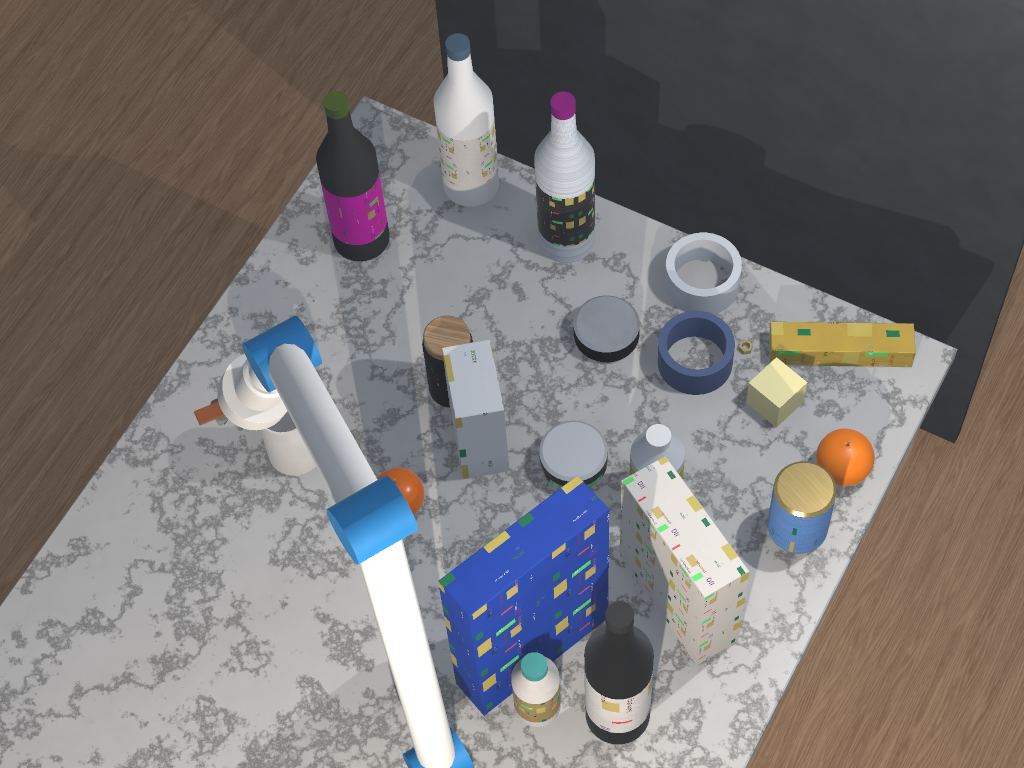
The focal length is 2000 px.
How far does the camera sit from the bottle near <536, 690>?
2.25 metres
How far back from the lens is the can near <801, 507>?
2.34 metres
Roughly how far is the can near <801, 507> from the bottle near <536, 690> in the actual scene?
0.38 metres
Checking: how far is the spot at pixel <802, 524> from the spot at pixel <870, 329>?
0.32 metres
Find the distance between the spot at pixel <654, 615> and the spot at pixel <589, 462>.
0.21 metres
I need to know: is the spot at pixel <802, 524> over 5 metres from the camera?
no
What depth does the camera see the spot at pixel <654, 615> at?
2.40 metres
What's the range from the camera to the spot at pixel <589, 462>?
2.46 metres
